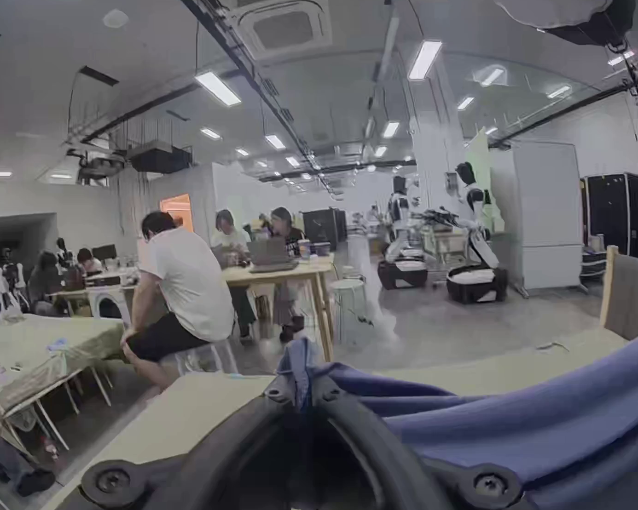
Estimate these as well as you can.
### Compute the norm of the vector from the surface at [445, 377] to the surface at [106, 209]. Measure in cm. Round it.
816 centimetres

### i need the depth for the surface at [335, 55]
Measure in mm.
5144 millimetres

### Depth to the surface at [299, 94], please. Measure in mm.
6956 millimetres

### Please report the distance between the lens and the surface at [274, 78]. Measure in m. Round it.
5.98 metres

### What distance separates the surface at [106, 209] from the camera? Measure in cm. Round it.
563 centimetres

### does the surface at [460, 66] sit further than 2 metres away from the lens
Yes

